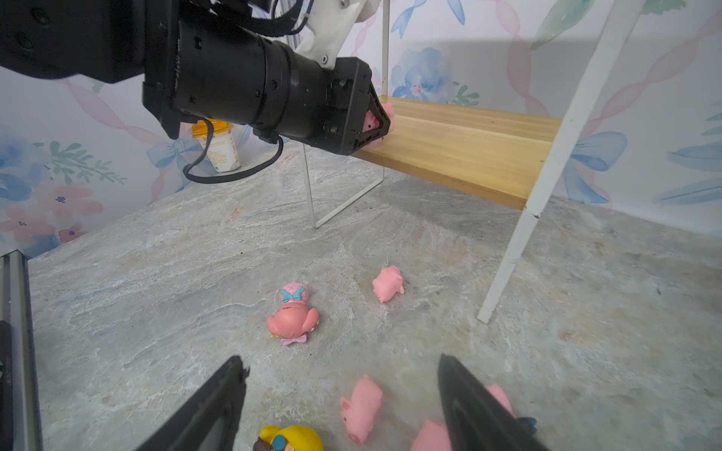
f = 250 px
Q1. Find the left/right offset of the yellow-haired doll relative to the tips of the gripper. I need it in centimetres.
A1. 6.0cm to the left.

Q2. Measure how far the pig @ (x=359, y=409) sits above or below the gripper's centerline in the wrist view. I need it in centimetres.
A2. 14.0cm down.

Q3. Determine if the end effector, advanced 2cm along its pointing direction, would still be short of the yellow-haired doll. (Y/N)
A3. Y.

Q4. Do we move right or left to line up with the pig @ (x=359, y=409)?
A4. Right.

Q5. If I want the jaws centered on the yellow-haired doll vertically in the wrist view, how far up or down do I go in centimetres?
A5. 14.6cm down.

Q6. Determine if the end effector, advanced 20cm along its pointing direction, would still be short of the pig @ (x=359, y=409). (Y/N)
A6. N.

